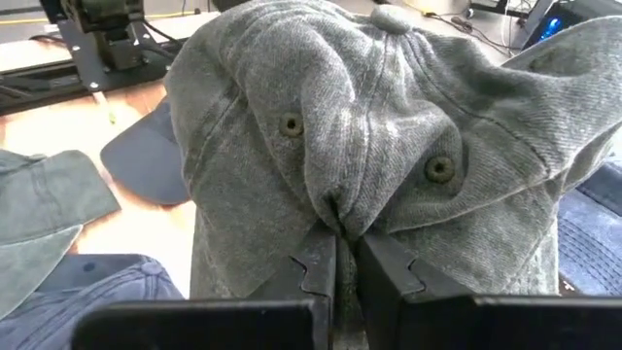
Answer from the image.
In this picture, how far from the camera is pixel (101, 118)? [centimeters] Number only. 45
In this picture, how far from the camera is pixel (409, 125)? [centimeters] Number only. 10
In this picture, how far from the camera is pixel (270, 332)? [centimeters] Number only. 4
In this picture, how far from the camera is pixel (126, 180)? [centimeters] Number only. 37
In this picture, how far from the camera is pixel (206, 289)? [centimeters] Number only. 13
In this picture, how far from the camera is pixel (396, 202)? [centimeters] Number only. 10
depth of pixel (355, 252)
[centimeters] Number only. 9
